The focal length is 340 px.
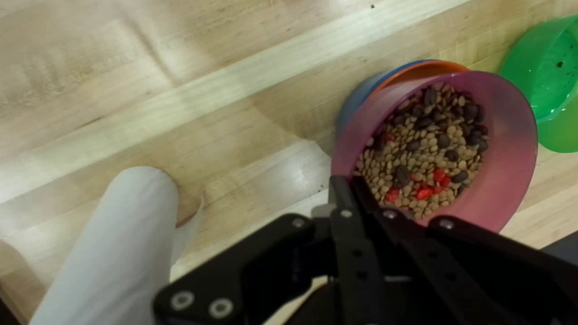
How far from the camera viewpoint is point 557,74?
0.315 metres

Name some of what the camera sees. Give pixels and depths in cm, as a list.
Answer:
- pink bowl [504,149]: 21.1 cm

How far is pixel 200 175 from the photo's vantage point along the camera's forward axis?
0.899 feet

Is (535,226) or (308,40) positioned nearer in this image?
(308,40)

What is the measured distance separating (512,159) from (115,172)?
0.275 meters

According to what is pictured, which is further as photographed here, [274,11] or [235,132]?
[235,132]

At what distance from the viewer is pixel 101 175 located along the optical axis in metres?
0.256

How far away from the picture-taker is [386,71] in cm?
27.9

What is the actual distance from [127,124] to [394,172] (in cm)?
19.3

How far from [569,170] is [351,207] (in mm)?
373

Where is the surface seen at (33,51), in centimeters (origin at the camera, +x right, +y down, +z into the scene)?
(-16.6, -7.2, 21.8)

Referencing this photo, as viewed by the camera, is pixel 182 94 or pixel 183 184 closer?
pixel 182 94

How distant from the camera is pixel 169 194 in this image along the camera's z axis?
0.246m

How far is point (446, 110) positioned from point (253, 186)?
0.525ft

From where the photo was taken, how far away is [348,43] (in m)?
0.264

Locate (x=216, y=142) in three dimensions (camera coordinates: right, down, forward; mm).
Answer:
(-58, -16, 268)

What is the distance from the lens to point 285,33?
251mm

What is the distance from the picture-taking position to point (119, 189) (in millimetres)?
227
